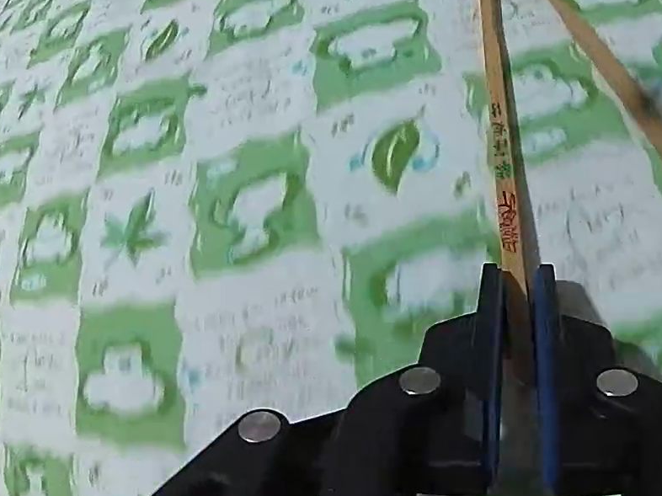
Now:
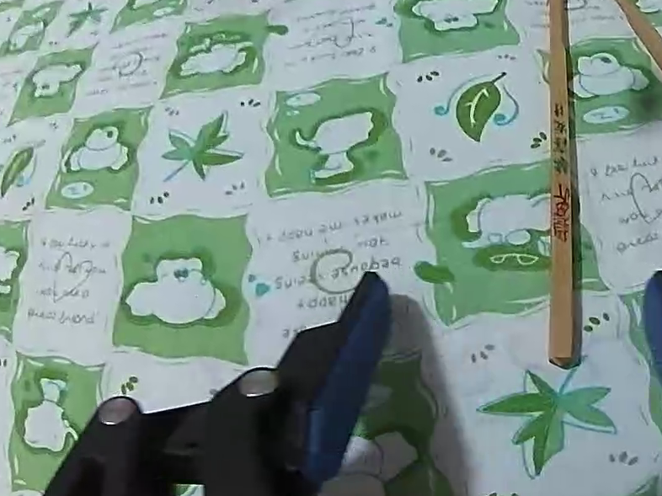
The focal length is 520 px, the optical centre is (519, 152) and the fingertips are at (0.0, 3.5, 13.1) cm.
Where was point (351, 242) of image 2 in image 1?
[271, 322]
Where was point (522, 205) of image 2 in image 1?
[445, 261]
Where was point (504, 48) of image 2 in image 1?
[425, 78]
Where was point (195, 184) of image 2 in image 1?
[129, 270]
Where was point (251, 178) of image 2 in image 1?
[177, 260]
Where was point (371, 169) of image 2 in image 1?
[287, 240]
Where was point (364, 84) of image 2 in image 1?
[278, 143]
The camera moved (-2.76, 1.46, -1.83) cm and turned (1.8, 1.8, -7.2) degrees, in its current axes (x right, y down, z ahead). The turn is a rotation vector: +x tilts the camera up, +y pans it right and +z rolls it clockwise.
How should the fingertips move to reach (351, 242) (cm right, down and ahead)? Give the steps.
Same point in image 1: (271, 322)
Lens distortion: too large to triangulate
Depth by eye: about 13.3 cm
Right of the camera: about -4.5 cm
Down from the camera: about 2.4 cm
Offset = (right, down, depth) - fingertips = (-4.5, 2.4, 13.3) - (0.0, 3.5, 13.1) = (-4.5, -1.1, 0.2) cm
Would the fingertips close on that exact spot? maybe
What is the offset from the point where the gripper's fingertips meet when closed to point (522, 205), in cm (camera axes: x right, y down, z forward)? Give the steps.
Same point in image 1: (445, 261)
Lens distortion: small
With the camera's turn undone = (445, 261) rotated by (-1.8, -1.8, 7.2) degrees = (413, 267)
Disparity in x = 413 - 522 = -109 px
Pixels from centre = 413 - 519 = -106 px
Depth = (focal length * move right - pixels from centre * move ahead) / disparity = (520 * (-2.76) - (-106) * (-1.83)) / (-109) = (-1435.2 - 193.98) / (-109) = -1629.18 / (-109) = 14.9 cm
Right of the camera = (x - centre x) * depth / focal length = (522 - 519) * 14.9 / 520 = 0.1 cm
Down from the camera = (y - centre y) * depth / focal length = (205 - 152) * 14.9 / 520 = 1.5 cm
Offset = (right, down, depth) - fingertips = (0.1, 1.5, 14.9) - (0.0, 3.5, 13.1) = (0.1, -2.0, 1.8) cm
Would the fingertips close on that exact spot? no
